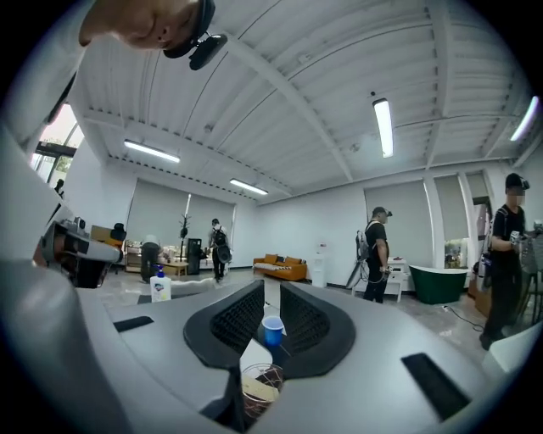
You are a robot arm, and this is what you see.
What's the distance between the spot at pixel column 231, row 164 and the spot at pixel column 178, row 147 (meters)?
Looks like 1.122 meters.
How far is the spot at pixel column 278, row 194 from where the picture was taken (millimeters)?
Approximately 4631 millimeters.
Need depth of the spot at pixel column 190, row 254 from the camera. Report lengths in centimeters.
It's 315.5 centimeters away.
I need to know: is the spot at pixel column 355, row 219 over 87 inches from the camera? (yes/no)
yes
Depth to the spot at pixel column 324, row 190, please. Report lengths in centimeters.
Approximately 361.2 centimeters.
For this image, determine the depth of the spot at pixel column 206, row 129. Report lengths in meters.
Approximately 1.753 meters.
